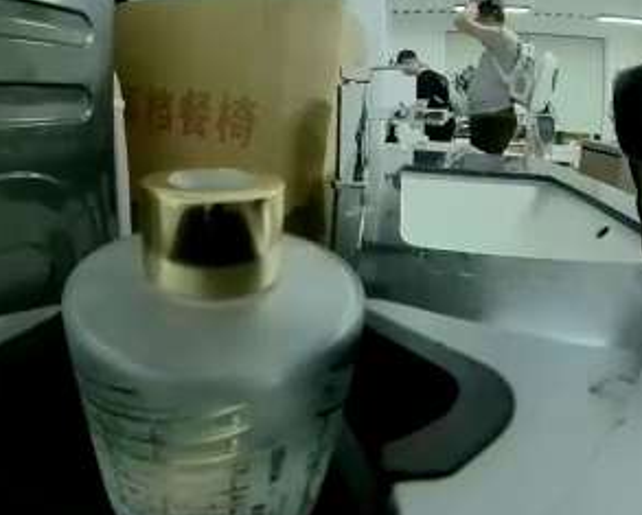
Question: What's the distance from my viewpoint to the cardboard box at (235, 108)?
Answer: 43.6 cm.

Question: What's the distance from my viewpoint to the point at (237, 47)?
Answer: 39.8 cm.

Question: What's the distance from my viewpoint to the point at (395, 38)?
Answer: 481.4 cm.

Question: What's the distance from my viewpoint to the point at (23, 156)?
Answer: 20.1 cm.

